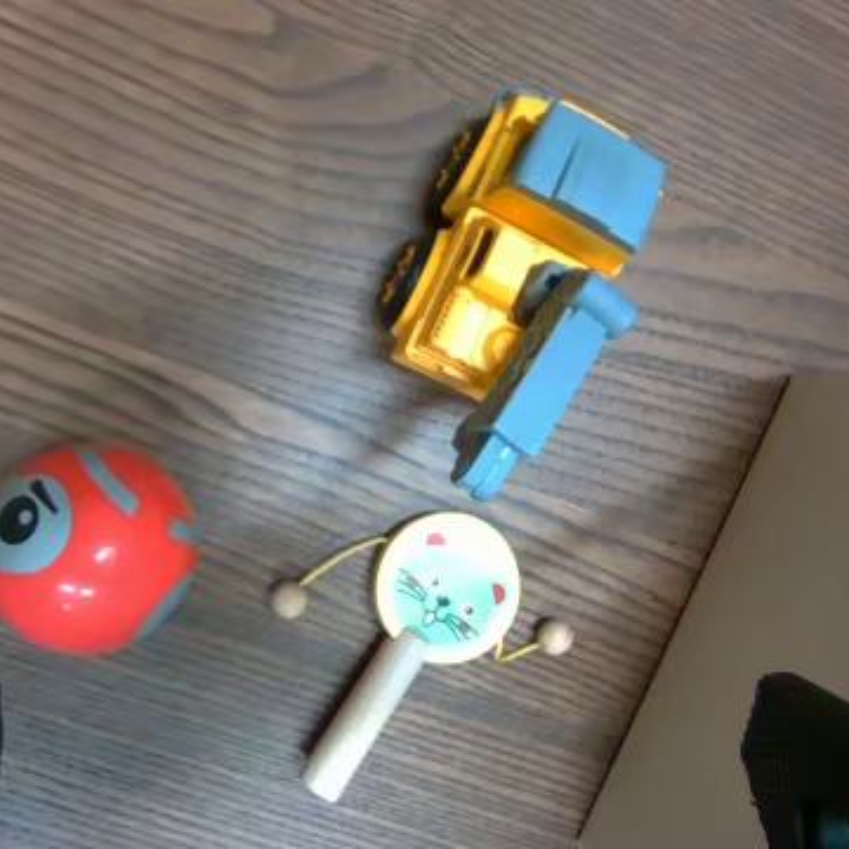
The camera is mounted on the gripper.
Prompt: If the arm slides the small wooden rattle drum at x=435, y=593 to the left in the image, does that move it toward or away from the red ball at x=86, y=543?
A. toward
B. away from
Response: A

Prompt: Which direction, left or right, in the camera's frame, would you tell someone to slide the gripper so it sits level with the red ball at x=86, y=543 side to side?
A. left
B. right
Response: A

